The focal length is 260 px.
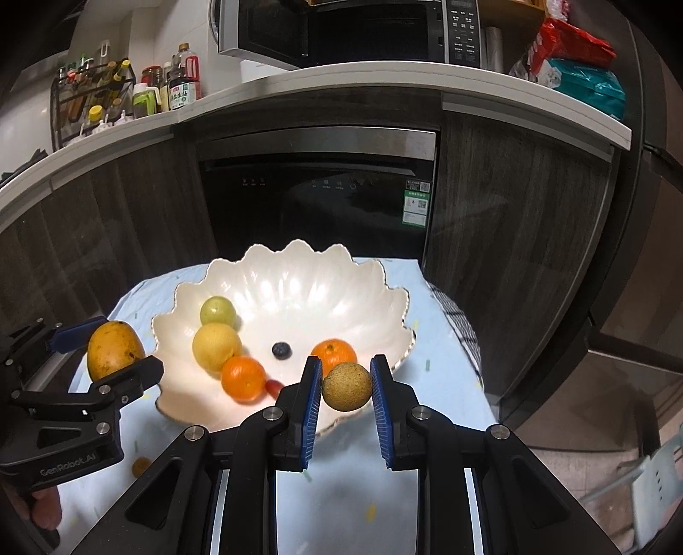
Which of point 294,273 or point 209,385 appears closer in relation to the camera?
point 209,385

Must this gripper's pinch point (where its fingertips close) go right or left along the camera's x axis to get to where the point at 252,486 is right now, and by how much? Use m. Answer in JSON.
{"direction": "left", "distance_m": 0.022}

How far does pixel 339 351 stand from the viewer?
24.6cm

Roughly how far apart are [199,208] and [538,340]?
943 mm

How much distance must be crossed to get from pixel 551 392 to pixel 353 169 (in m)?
0.60

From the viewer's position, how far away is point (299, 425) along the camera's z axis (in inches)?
2.79

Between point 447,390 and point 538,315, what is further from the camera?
point 538,315

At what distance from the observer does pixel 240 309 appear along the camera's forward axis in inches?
13.22

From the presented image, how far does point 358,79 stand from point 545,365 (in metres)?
0.68

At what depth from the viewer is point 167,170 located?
0.52 meters

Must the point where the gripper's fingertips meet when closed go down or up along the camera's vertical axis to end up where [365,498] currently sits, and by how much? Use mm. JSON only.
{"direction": "down", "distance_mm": 130}

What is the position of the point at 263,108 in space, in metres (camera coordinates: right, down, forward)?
(-0.166, -0.375, 0.418)

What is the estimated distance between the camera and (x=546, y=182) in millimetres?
307

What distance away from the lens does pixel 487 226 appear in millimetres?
403

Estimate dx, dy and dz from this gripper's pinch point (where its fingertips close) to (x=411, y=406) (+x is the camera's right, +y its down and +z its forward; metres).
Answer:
(0.021, 0.000, -0.050)

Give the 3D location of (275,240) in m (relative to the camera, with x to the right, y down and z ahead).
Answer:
(-0.170, -0.130, 0.620)

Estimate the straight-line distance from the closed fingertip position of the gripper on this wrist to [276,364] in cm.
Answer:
17.3

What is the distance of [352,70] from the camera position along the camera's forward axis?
11.82 inches

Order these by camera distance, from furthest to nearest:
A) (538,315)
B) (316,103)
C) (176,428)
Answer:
(538,315)
(316,103)
(176,428)

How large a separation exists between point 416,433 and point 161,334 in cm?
28.7

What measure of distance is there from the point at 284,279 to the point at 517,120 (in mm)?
431

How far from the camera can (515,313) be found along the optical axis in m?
0.47

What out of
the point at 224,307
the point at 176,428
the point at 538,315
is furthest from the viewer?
the point at 538,315

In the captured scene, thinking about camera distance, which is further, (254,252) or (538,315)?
(538,315)

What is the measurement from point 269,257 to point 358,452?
0.27m

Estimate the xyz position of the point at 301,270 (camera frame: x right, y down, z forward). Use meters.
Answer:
(-0.061, -0.033, 0.359)

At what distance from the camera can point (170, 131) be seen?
47.6 centimetres
